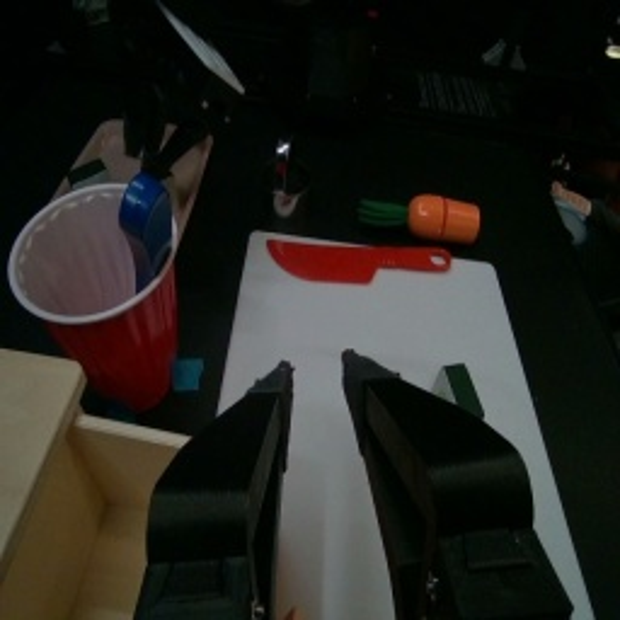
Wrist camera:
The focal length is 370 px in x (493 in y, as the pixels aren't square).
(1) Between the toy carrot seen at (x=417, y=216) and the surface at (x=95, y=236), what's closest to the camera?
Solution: surface at (x=95, y=236)
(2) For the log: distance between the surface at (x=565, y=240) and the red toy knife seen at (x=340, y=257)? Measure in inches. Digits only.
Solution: 10.5
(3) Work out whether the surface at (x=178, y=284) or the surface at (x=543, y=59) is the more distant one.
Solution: surface at (x=543, y=59)
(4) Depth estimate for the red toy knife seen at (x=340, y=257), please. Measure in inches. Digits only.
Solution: 14.8
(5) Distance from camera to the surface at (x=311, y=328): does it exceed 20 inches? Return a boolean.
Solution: False
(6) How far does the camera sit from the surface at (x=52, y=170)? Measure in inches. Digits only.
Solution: 16.7
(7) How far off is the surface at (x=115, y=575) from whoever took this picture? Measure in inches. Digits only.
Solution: 8.8
